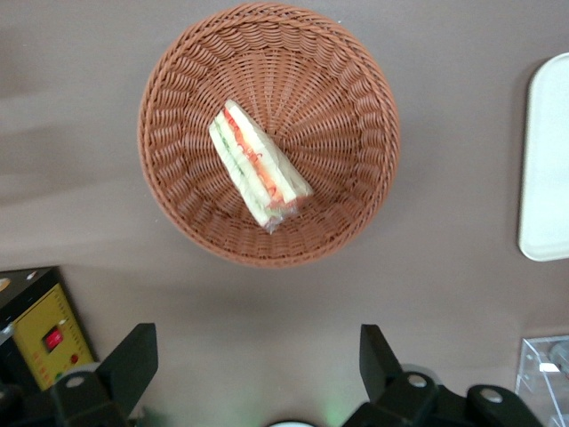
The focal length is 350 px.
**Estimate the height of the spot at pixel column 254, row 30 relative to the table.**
4.3 cm

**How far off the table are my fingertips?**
30.8 cm

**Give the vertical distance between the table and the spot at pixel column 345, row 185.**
1.6 cm

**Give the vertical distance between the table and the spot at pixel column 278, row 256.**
5.0 cm

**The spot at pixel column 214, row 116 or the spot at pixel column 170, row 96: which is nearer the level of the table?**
The spot at pixel column 214, row 116

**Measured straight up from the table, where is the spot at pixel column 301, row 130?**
1.8 cm

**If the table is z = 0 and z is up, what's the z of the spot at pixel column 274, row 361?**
0.0 cm

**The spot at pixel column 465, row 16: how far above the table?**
0.0 cm

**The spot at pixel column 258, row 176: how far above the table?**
10.6 cm

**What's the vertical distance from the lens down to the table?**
43.9 cm

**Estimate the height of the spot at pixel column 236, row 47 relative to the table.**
2.0 cm

